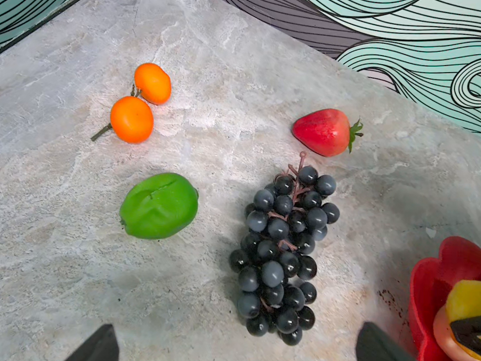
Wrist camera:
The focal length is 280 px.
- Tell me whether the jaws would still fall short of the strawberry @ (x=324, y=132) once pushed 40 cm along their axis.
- nope
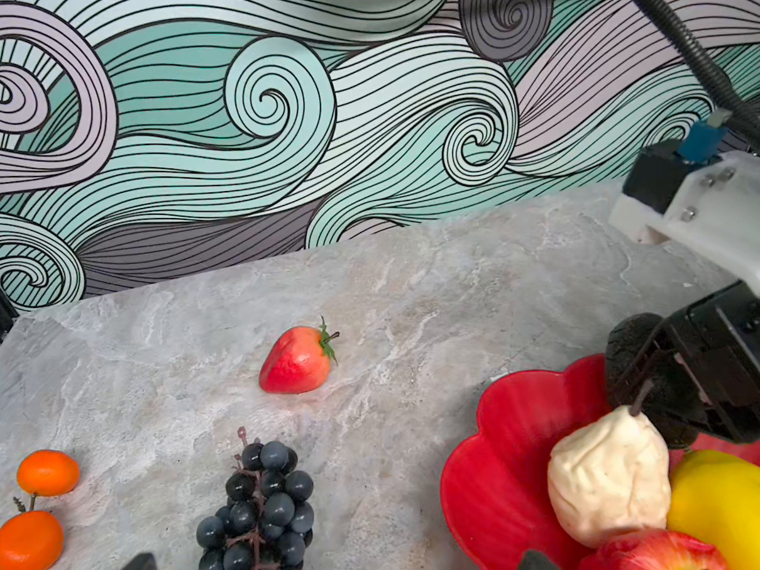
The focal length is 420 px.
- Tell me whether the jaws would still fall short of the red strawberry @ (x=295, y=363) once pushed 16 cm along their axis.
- yep
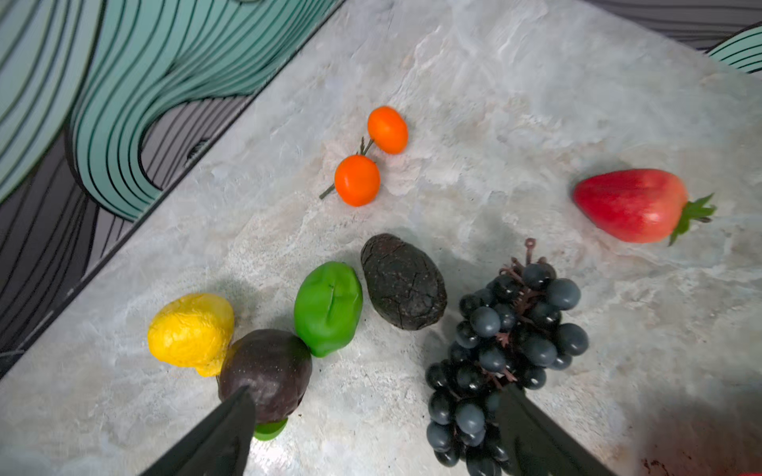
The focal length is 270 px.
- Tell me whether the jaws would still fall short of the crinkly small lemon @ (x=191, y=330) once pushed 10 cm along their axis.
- nope
